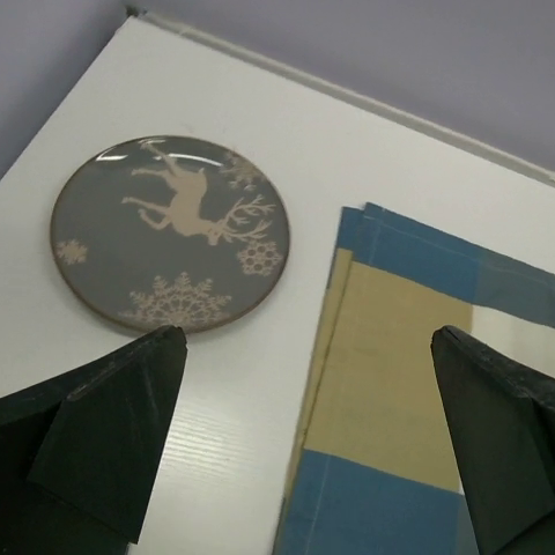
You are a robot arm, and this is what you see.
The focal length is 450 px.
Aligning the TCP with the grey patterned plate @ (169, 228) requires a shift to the left.
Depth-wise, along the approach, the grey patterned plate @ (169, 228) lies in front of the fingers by 23.4 cm.
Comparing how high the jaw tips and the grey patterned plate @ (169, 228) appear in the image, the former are lower.
